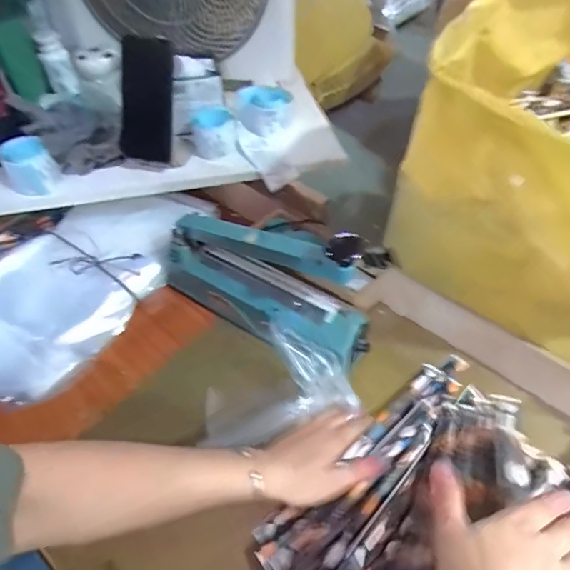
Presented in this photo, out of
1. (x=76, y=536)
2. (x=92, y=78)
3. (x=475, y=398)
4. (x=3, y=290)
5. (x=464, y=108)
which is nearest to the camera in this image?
(x=76, y=536)

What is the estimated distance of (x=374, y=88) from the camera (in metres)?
1.804

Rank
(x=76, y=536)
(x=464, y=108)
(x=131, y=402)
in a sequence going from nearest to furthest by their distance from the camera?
(x=76, y=536) → (x=464, y=108) → (x=131, y=402)

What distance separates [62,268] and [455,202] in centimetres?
53.6

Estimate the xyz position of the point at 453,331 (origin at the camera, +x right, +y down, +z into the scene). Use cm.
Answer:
(22.2, 6.2, 56.7)

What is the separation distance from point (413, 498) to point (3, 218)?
0.670 meters

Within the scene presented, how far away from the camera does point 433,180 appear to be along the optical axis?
1.634 ft

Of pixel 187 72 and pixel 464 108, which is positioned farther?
pixel 187 72

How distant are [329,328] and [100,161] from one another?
16.41 inches

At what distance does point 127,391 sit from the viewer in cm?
55.2

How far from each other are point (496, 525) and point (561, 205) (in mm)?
281

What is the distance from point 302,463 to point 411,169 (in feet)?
1.158

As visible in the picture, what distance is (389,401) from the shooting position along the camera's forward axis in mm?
525

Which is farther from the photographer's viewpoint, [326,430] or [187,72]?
[187,72]

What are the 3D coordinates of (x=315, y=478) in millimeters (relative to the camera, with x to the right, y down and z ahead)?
(29, 185, 411)

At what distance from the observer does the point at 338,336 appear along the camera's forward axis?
512mm

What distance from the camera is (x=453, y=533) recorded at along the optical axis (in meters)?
0.302

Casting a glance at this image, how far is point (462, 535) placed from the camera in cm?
29.7

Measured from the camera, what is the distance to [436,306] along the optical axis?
0.555 meters

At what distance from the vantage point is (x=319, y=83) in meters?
1.483

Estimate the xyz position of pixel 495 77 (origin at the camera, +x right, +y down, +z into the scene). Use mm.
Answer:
(266, -262, 545)

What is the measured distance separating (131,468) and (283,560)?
0.567 feet
